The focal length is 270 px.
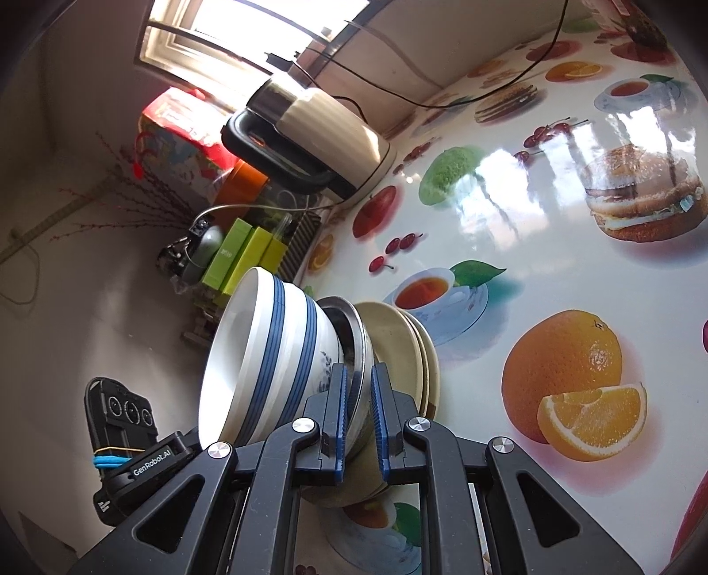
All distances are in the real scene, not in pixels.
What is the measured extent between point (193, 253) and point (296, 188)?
306 mm

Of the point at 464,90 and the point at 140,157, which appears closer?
the point at 464,90

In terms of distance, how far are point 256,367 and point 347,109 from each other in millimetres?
410

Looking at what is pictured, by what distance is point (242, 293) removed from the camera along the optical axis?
0.17 metres

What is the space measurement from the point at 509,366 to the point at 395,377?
2.52 inches

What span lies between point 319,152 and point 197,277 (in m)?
0.38

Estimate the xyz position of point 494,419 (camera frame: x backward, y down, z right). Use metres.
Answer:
(-0.116, 0.061, 0.071)

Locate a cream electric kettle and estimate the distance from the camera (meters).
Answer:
(328, 137), 0.337 meters

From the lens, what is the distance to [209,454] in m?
0.06

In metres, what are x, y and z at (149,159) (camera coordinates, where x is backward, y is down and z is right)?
(-0.525, -0.394, -0.572)

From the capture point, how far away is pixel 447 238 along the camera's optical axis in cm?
20.8

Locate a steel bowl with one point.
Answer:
(354, 336)

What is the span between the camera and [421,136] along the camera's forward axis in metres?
0.35

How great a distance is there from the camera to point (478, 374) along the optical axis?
136 millimetres

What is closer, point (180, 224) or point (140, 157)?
point (140, 157)

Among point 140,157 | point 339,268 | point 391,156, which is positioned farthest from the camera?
point 140,157

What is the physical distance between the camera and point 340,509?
0.521ft

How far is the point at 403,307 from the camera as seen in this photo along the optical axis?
0.21 metres

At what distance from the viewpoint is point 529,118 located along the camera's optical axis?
0.18m
